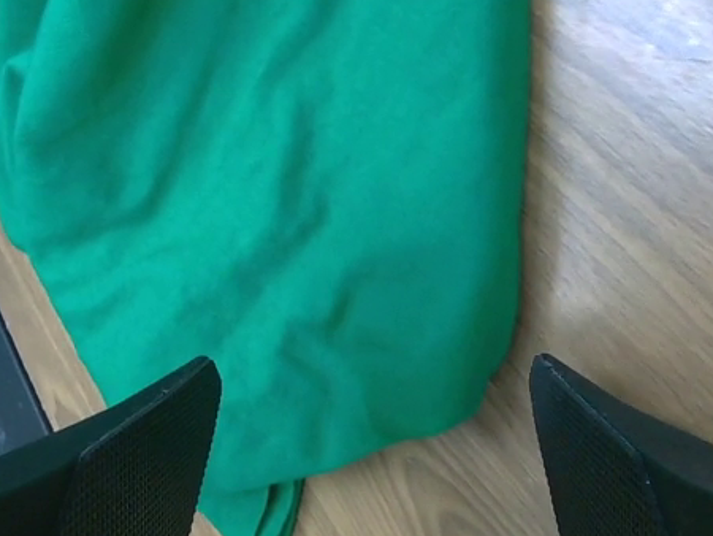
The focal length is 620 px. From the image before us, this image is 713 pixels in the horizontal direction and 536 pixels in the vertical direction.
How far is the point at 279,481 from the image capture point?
19.7 centimetres

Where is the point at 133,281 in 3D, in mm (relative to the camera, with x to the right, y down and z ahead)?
(-69, 4, 198)

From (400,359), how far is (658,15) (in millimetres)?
106

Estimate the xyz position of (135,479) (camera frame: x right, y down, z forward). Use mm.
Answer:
(-36, 35, 103)

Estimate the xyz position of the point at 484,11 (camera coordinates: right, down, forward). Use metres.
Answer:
(0.032, -0.064, 0.154)

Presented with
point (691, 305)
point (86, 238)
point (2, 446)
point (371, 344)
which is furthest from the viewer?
point (2, 446)

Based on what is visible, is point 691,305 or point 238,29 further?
point 238,29

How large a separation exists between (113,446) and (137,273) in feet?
0.357

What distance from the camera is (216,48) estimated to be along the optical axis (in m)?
0.183

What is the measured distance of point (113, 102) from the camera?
0.185 metres

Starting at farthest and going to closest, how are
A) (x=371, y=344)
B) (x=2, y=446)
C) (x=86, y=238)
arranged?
(x=2, y=446) → (x=86, y=238) → (x=371, y=344)

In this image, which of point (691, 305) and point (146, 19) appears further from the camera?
point (146, 19)

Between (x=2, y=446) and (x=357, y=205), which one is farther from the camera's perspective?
(x=2, y=446)

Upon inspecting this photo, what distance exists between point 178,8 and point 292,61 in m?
0.034

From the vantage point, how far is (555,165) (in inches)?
6.37

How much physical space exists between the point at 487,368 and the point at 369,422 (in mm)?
36

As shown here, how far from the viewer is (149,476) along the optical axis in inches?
4.29

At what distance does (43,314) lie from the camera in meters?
0.335

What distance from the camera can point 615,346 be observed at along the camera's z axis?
154 millimetres

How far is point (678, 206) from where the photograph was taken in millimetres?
143

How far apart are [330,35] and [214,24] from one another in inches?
1.32

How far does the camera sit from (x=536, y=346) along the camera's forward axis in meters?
0.167

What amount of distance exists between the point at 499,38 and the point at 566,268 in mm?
61
